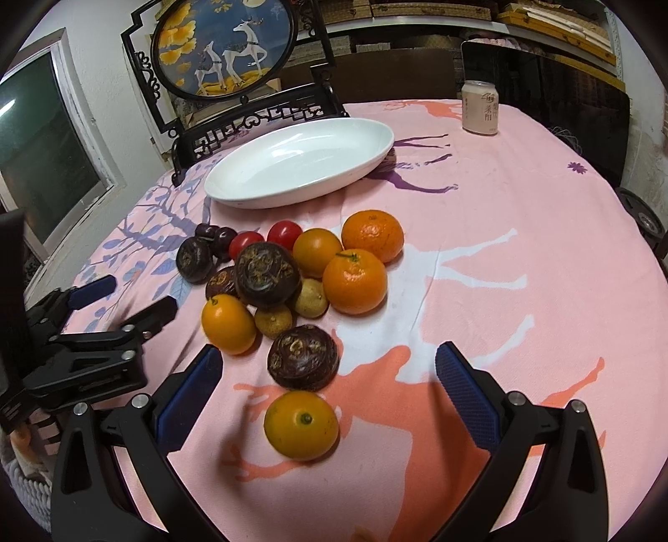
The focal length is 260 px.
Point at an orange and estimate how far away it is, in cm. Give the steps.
Location: (355, 277)
Endpoints: (322, 281), (387, 281)
Span in the image = 387 − 322 = 65 px
Actual span ≈ 3.9 cm
Depth = focal length × actual span ÷ span in the image = 260 × 3.9 ÷ 65 = 15.6 cm
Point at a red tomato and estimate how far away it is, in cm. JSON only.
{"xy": [284, 232], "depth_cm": 20.1}
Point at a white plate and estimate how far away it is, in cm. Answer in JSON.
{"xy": [307, 160], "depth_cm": 33.4}
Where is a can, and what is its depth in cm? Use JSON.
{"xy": [479, 94], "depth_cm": 27.4}
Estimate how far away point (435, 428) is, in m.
0.105
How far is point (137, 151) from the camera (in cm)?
97.4
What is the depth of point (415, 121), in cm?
39.0
